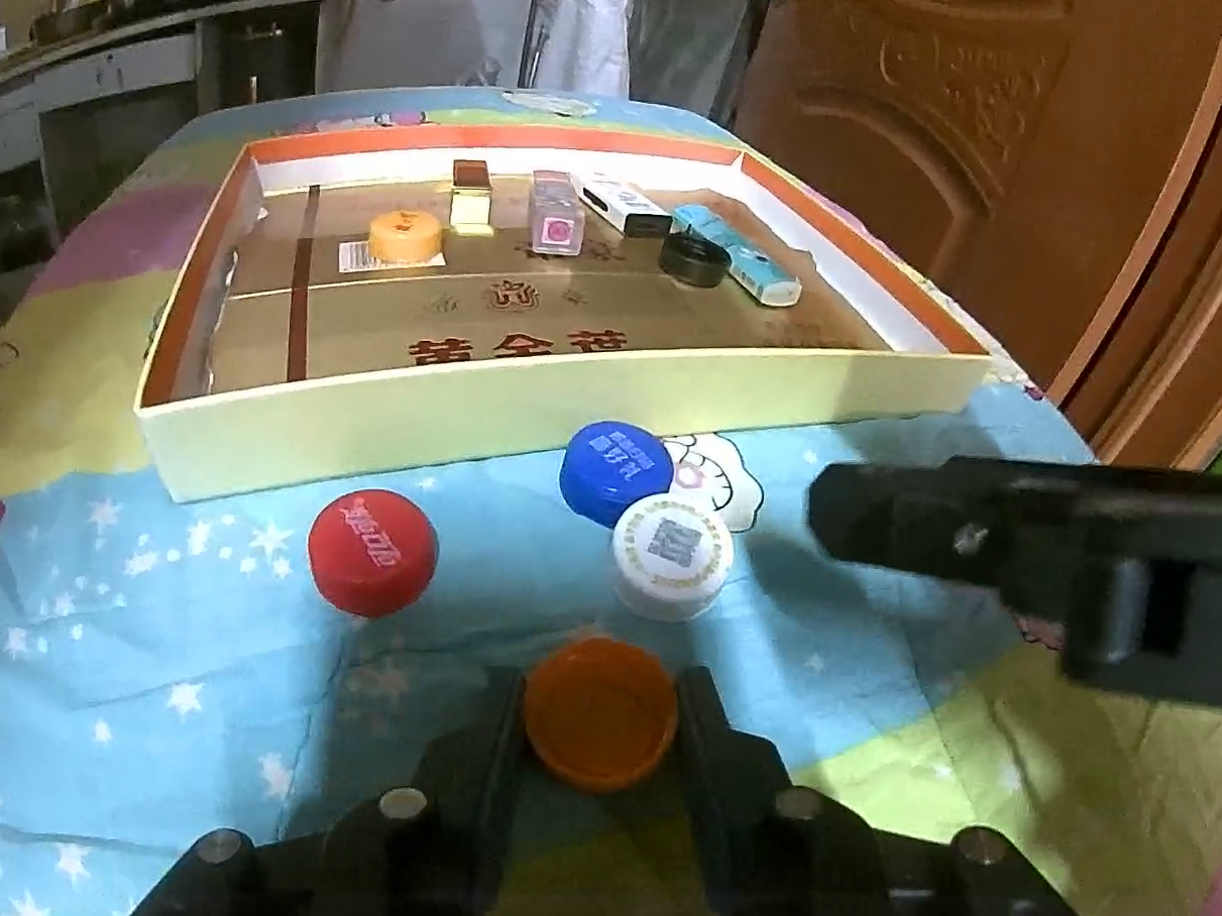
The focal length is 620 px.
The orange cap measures 2.9 centimeters across.
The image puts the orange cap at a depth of 11.6 centimeters.
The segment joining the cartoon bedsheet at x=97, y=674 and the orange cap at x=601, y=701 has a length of 11.6 centimeters.
